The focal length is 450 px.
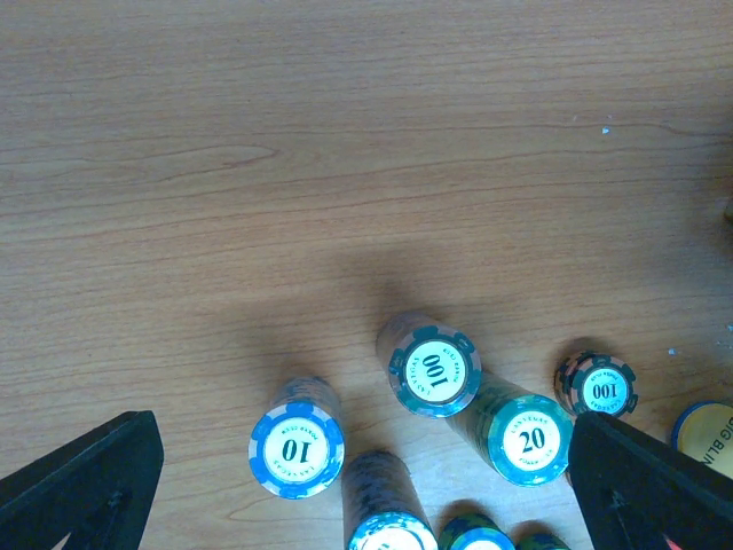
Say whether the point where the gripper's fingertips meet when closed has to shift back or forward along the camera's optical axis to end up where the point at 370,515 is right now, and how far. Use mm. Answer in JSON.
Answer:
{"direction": "forward", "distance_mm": 93}

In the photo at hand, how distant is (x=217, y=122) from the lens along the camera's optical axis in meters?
0.256

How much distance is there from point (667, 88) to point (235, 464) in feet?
1.123

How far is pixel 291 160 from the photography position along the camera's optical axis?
258 mm

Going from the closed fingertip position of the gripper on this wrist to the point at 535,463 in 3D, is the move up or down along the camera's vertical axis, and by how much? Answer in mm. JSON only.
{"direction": "down", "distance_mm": 46}

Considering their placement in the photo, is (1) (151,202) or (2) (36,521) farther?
(1) (151,202)

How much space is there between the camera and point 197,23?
257mm

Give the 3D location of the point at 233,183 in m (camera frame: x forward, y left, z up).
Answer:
(0.255, 0.074, 0.053)

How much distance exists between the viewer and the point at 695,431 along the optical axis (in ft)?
0.860

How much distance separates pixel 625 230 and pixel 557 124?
0.252 feet

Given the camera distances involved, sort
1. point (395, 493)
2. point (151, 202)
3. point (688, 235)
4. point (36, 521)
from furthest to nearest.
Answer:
point (688, 235)
point (151, 202)
point (395, 493)
point (36, 521)

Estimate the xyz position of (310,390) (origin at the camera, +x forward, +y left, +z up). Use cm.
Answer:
(21.2, 2.4, -5.3)

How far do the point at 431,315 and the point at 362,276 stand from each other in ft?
0.150

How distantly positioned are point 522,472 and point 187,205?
0.218 metres

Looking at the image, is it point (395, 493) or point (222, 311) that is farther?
point (222, 311)

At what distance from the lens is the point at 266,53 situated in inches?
10.19

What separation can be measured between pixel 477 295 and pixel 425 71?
0.445ft

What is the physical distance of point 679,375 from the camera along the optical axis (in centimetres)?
26.9

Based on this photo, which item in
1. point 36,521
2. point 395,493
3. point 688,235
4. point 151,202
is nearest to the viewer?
point 36,521

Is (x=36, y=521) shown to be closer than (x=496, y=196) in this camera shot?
Yes

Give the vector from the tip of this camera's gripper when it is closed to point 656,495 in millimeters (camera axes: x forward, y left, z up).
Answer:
(-27, -44, 1)

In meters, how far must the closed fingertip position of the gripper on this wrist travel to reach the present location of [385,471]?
0.149

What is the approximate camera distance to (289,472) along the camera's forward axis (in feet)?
0.605

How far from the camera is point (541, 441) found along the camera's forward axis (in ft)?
0.632

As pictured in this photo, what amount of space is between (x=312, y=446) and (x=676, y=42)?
12.53 inches

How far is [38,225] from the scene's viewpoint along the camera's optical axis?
0.811 feet

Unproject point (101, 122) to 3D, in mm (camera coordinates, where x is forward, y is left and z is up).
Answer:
(251, 148, 88)
